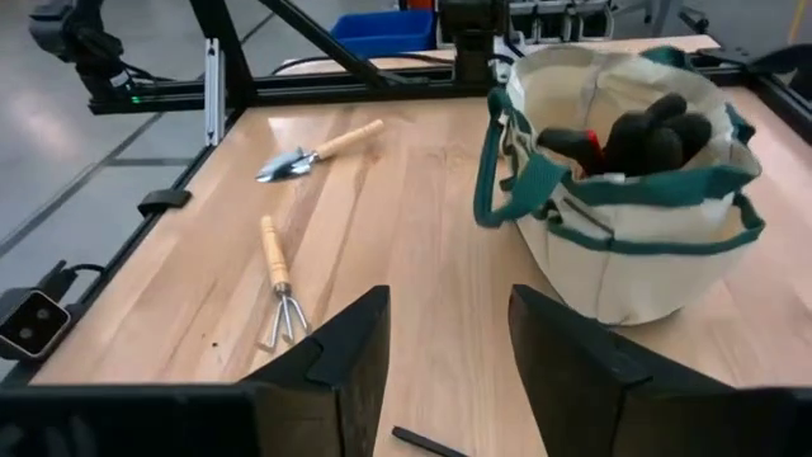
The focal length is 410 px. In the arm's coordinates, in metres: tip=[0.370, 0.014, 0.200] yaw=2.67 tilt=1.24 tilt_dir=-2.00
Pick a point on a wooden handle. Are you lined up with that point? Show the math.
Wooden handle: at (277, 268)
Where the gripper would land, going straight down: below the image
Error right in the image ≈ -0.153 m
Error up in the image ≈ 0.197 m
Image right, in the arm's axes = (cos(yaw), sin(yaw)) = (cos(2.67), sin(2.67)) = (-0.891, 0.454)
Image up, in the arm's axes = (-sin(yaw), cos(yaw)) = (-0.454, -0.891)
Move = error right × image right + error up × image up = -0.153 × (-0.891, 0.454) + 0.197 × (-0.454, -0.891) = (0.047, -0.245) m
Target = tip + move = (0.370, 0.014) + (0.047, -0.245) = (0.417, -0.231) m
Distance to move = √(0.047² + (-0.245)²) = 0.249 m
Lined up (within 0.02 m)? 0.249 ≥ 0.02, so no
